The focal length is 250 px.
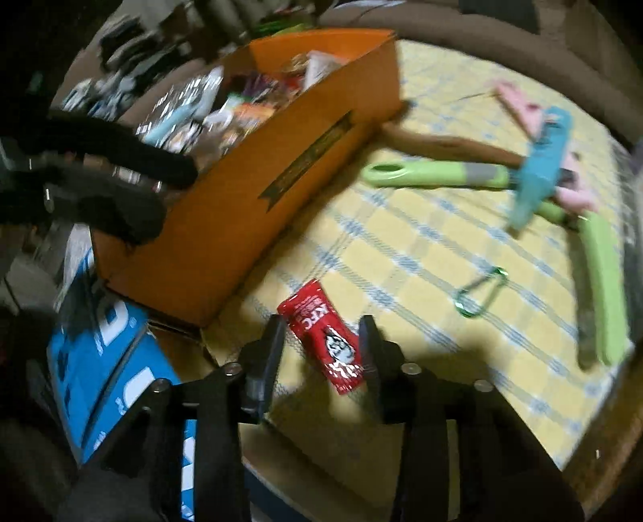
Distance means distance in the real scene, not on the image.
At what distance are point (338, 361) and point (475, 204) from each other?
0.15m

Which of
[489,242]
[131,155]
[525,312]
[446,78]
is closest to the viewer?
[131,155]

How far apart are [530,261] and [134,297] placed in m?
0.26

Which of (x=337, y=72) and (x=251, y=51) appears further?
(x=251, y=51)

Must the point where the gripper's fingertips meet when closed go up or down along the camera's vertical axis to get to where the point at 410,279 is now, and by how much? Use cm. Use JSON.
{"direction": "up", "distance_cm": 2.3}

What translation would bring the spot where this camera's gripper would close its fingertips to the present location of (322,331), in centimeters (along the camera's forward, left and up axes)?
(1.9, 0.0, -0.8)

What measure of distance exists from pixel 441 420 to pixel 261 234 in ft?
0.49

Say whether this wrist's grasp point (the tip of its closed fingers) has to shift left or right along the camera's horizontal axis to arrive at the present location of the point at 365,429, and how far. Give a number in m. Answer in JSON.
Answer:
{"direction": "right", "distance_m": 0.026}

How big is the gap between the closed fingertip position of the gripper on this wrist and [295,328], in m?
0.03

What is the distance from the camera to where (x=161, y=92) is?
2.326ft

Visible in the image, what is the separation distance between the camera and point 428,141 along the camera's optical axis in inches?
7.10

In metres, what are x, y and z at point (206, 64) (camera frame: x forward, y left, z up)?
(0.757, 0.500, 0.865)

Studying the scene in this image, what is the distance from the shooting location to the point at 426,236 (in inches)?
6.42

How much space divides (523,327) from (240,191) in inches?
7.71

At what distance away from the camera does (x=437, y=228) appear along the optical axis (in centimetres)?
16.4

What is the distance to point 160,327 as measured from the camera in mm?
130

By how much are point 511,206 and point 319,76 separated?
0.21 m

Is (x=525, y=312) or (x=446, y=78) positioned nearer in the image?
(x=525, y=312)

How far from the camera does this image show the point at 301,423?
12.8cm

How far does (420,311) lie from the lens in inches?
5.66

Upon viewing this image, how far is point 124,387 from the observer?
104 mm

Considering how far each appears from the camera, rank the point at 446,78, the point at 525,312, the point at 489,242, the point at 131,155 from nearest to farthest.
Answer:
the point at 131,155 < the point at 525,312 < the point at 489,242 < the point at 446,78

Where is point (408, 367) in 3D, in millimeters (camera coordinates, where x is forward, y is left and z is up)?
(78, -31, -38)

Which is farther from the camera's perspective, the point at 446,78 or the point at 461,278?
the point at 446,78

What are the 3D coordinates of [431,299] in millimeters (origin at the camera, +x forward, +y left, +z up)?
(145, -70, -26)

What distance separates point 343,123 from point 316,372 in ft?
0.57

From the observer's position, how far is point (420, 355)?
132mm
